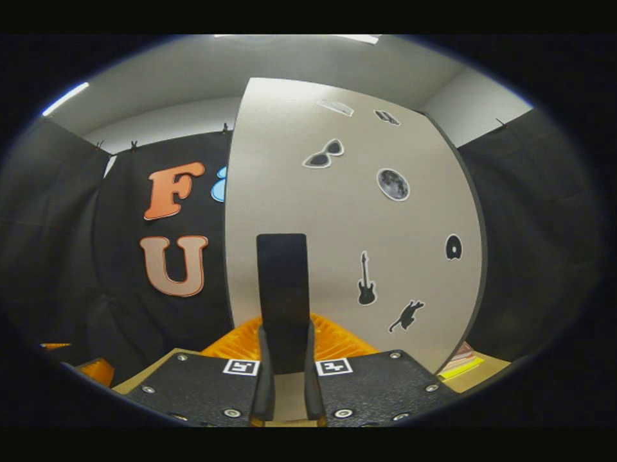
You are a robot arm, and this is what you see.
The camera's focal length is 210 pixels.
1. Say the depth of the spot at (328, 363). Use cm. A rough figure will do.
~6 cm
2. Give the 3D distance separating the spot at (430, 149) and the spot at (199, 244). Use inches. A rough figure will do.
~29 in
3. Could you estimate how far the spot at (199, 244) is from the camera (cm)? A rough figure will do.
~65 cm
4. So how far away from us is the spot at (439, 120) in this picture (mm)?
~1521 mm
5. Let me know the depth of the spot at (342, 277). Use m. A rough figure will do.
~0.17 m
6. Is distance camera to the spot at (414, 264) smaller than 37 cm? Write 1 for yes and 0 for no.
1
